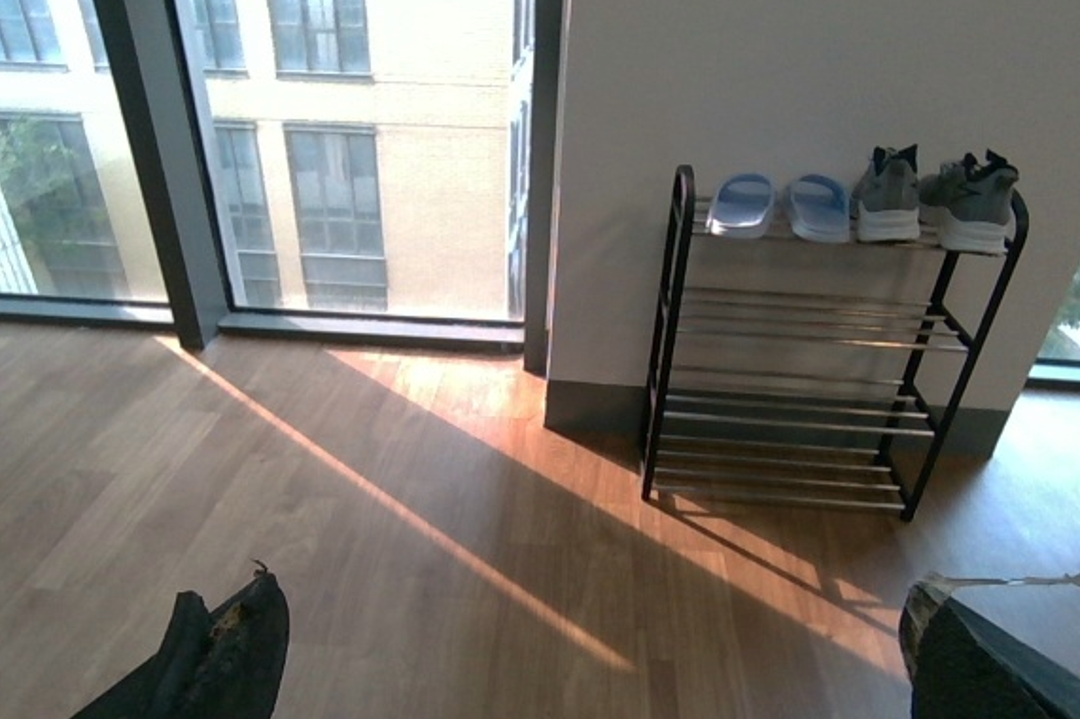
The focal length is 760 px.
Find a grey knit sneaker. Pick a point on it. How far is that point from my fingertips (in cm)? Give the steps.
Where the fingertips would meet: pixel (586, 600), depth ≈ 10.2 cm
Grey knit sneaker: pixel (888, 190), depth ≈ 100.3 cm
Forward = object depth - fingertip depth = 100.3 - 10.2 = 90.1 cm
Right of the fingertips ≈ 48.4 cm
Down from the fingertips ≈ -35.8 cm
Straight-line distance = sqrt(forward^2 + right^2 + down^2) = sqrt(90.1^2 + 48.4^2 + (-35.8)^2) = 108.4 cm
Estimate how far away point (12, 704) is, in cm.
97.5
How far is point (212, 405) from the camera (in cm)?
155.7
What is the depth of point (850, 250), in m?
1.213
